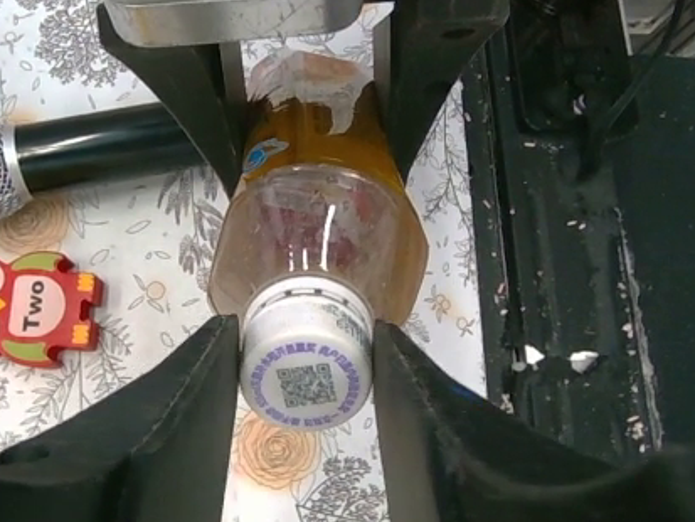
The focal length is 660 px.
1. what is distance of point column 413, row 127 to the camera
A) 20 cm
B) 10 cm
A)
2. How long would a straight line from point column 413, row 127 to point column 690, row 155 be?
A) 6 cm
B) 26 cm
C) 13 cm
B)
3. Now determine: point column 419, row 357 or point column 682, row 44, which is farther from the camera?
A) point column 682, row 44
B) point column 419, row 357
A)
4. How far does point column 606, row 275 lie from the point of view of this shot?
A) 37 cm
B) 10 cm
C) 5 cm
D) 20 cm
A)
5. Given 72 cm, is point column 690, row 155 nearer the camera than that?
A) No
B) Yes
B)
